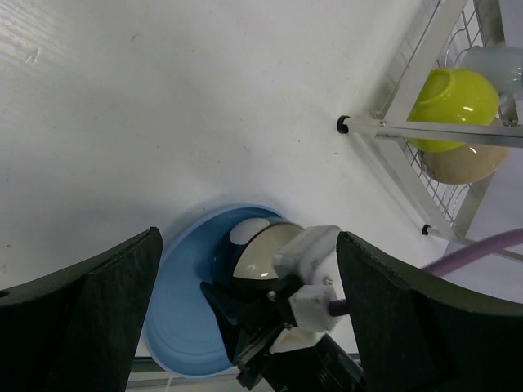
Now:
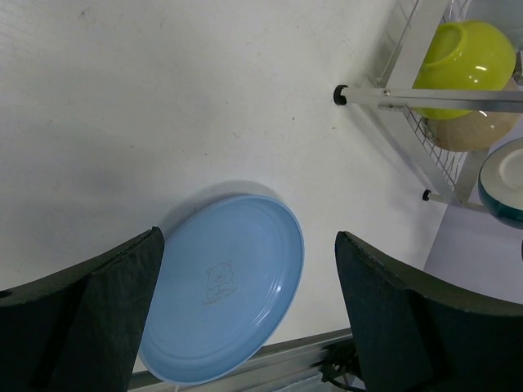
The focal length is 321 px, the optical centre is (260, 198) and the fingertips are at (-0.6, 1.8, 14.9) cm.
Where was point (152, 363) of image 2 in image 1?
[156, 352]
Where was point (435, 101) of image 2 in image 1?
[426, 132]
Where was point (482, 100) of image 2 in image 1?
[468, 133]
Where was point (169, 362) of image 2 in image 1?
[172, 354]
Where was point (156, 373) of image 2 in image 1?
[159, 362]
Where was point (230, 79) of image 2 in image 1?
[245, 100]
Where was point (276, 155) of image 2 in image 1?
[281, 171]
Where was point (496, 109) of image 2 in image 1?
[482, 141]
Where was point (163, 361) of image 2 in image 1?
[166, 352]
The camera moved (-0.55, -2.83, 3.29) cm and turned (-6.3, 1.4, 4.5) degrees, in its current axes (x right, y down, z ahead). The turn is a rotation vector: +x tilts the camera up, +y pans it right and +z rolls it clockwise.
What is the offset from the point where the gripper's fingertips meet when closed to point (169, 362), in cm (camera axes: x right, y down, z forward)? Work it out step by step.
In image 1: (172, 354)
Lens distortion: small
With the camera's turn undone = (172, 354) rotated by (6.3, -1.4, -4.5) degrees = (179, 320)
Shift in y = 320 − 362 = -42 px
Pixels from centre = 320 − 198 = 122 px
Depth = (focal length × move down − pixels from centre × move ahead) / shift = (321 × (-2.83) − 122 × 3.29) / (-42) = (-908.43 − 401.38) / (-42) = -1309.81 / (-42) = 31.2 cm
Right of the camera ≈ -8.9 cm
Down from the camera ≈ 16.1 cm
From the fingertips = (right, down, depth) − fingertips = (-8.9, 16.1, 31.2) − (-0.6, 1.8, 14.9) = (-8.3, 14.3, 16.3) cm
Would closing now pinch that exact spot? no
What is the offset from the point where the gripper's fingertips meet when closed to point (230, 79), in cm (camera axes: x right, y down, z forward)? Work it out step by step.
In image 1: (245, 100)
Lens distortion: small
With the camera's turn undone = (245, 100) rotated by (6.3, -1.4, -4.5) degrees = (227, 62)
Shift in y = 62 − 79 = -17 px
Pixels from centre = 62 − 198 = -136 px
Depth = (focal length × move down − pixels from centre × move ahead) / shift = (321 × (-2.83) − (-136) × 3.29) / (-17) = (-908.43 − (-447.44)) / (-17) = -460.99 / (-17) = 27.1 cm
Right of the camera = (x − centre x) × depth / focal length = (230 − 260) × 27.1 / 321 = -2.5 cm
Down from the camera = (y − centre y) × depth / focal length = (79 − 198) × 27.1 / 321 = -10.0 cm
From the fingertips = (right, down, depth) − fingertips = (-2.5, -10.0, 27.1) − (-0.6, 1.8, 14.9) = (-1.9, -11.8, 12.2) cm
Would closing now pinch that exact spot? no
